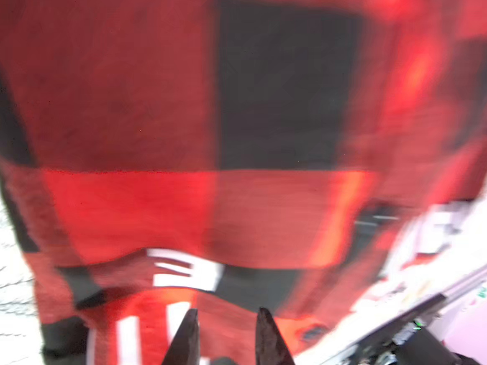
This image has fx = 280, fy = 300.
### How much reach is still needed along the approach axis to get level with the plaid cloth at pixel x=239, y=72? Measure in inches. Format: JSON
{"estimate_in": 1.2}

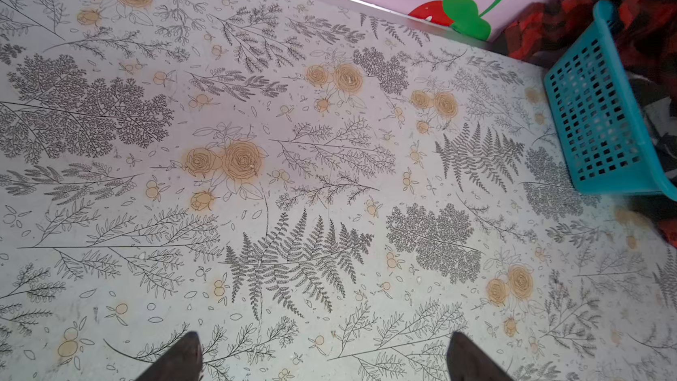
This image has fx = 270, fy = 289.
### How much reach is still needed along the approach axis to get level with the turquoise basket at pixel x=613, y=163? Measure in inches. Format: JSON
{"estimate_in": 10.0}

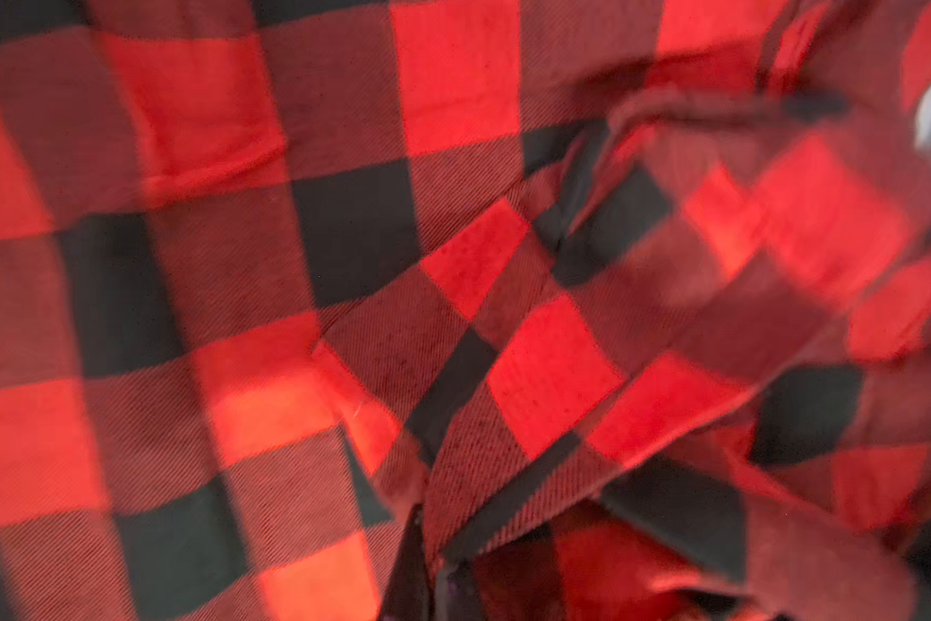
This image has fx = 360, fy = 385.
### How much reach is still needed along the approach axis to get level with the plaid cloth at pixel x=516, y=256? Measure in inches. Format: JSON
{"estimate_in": 1.9}

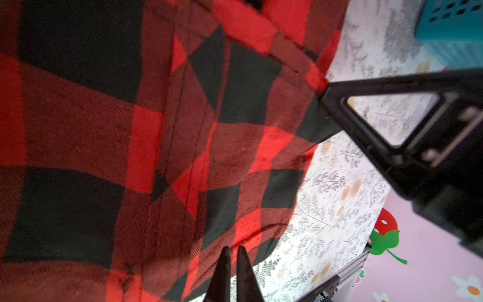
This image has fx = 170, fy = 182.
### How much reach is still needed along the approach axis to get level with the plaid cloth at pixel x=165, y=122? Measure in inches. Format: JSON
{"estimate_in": 0.7}

